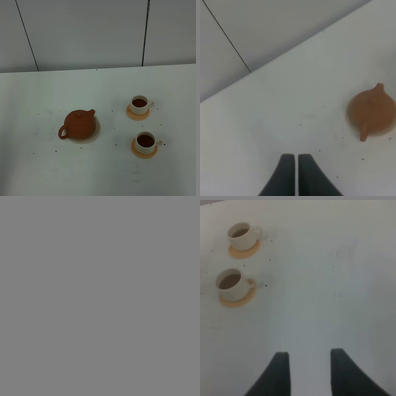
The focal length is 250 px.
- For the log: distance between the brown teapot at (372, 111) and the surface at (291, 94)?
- 20.2 centimeters
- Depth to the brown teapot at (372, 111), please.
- 50.3 centimeters
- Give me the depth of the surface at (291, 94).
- 61.1 centimeters
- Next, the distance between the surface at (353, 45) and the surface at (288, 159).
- 56.3 centimeters
